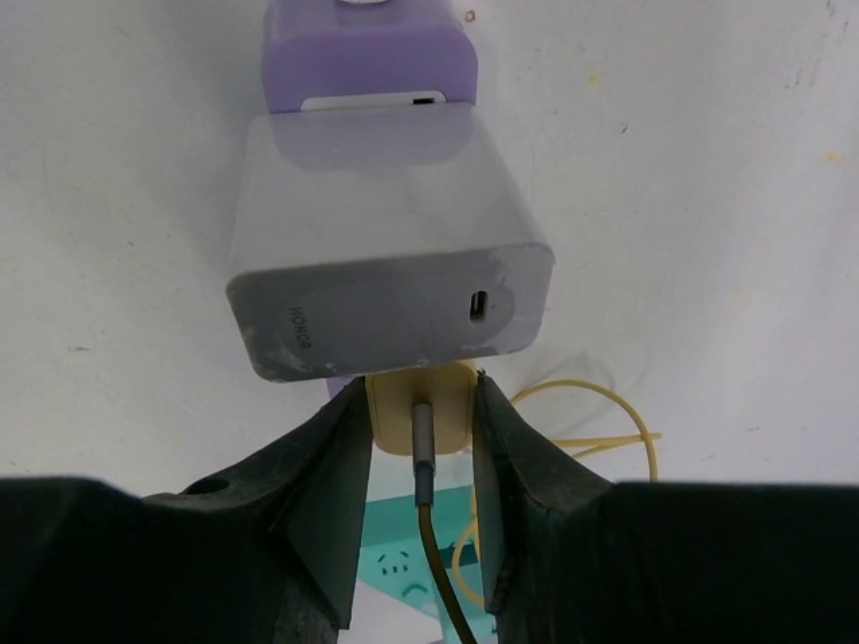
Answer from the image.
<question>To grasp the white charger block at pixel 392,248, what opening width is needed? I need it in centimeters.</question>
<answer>~4.8 centimeters</answer>
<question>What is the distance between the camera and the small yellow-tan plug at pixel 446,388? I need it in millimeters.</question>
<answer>~134 millimeters</answer>
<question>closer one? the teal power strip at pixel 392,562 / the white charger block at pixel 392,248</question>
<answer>the white charger block</answer>
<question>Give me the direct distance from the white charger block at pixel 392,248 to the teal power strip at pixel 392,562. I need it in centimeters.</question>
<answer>~28.4 centimeters</answer>
